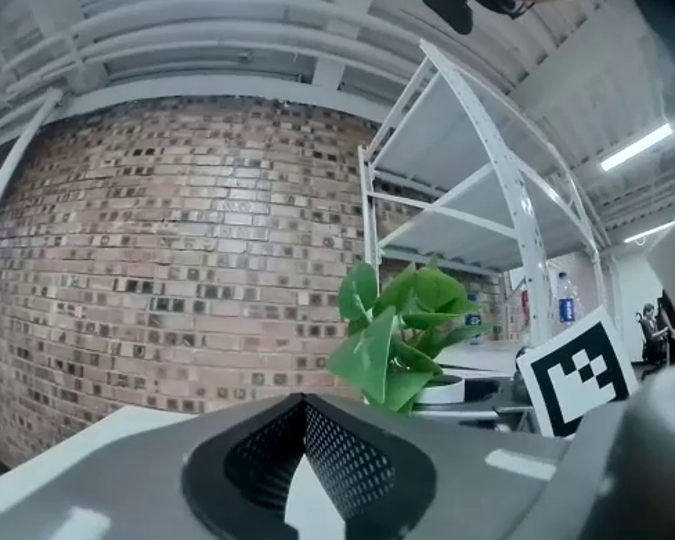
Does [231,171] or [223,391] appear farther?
[231,171]

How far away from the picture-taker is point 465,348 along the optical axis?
736 millimetres

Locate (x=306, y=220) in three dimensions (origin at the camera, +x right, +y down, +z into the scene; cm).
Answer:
(-12.8, -21.0, 87.1)

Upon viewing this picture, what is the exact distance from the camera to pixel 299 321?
74.5 cm

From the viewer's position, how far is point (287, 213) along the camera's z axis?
85.1 centimetres

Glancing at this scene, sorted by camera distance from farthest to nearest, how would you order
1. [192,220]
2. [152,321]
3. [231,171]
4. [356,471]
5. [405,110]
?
[405,110] → [231,171] → [192,220] → [152,321] → [356,471]

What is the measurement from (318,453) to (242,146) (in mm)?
1144

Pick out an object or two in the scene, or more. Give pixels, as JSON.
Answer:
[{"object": "plant", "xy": [403, 331]}]

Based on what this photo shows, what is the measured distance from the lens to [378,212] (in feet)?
3.347

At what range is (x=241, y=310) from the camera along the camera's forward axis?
68.3 centimetres

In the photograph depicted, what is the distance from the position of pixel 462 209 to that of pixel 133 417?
125.6 cm

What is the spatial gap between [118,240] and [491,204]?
4.361ft

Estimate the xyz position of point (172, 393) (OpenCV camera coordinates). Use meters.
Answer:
(-0.570, 0.429, 0.511)

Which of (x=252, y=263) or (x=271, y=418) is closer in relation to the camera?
(x=271, y=418)

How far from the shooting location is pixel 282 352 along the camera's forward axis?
0.693m

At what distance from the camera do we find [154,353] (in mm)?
527

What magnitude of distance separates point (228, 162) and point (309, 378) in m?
0.989

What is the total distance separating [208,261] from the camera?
2.260 ft
